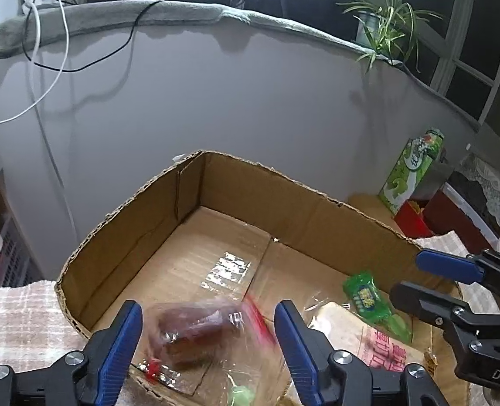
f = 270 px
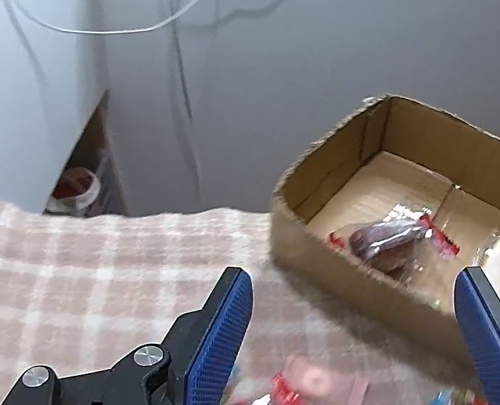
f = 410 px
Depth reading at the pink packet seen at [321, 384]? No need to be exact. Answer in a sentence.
In camera coordinates, the pink packet seen at [321, 384] has a depth of 22cm.

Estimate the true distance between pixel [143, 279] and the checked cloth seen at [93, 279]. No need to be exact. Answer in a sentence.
The real-world distance between pixel [143, 279] and the checked cloth seen at [93, 279] is approximately 4cm.

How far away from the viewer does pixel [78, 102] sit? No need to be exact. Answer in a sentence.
Seen from the camera, pixel [78, 102] lies at a depth of 57cm.

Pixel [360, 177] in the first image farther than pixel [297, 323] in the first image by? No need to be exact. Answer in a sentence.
Pixel [360, 177] in the first image is more remote from the camera than pixel [297, 323] in the first image by 71cm.

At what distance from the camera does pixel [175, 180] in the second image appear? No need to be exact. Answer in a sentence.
The camera is separated from pixel [175, 180] in the second image by 83cm.

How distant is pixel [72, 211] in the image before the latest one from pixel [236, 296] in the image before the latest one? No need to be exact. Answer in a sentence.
The estimated distance from pixel [72, 211] in the image before the latest one to pixel [236, 296] in the image before the latest one is 56cm.

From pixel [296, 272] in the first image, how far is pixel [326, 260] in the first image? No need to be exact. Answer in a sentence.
The vector from pixel [296, 272] in the first image to pixel [326, 260] in the first image has a length of 3cm.

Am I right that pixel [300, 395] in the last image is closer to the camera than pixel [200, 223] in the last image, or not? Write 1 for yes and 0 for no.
1

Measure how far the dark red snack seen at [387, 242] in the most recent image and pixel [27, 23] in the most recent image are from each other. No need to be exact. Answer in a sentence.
From the dark red snack seen at [387, 242] in the most recent image to pixel [27, 23] in the most recent image it is 44cm.

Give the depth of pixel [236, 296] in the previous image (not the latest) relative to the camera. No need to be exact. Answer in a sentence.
Along the camera's viewing axis, pixel [236, 296] in the previous image (not the latest) is 19cm out.

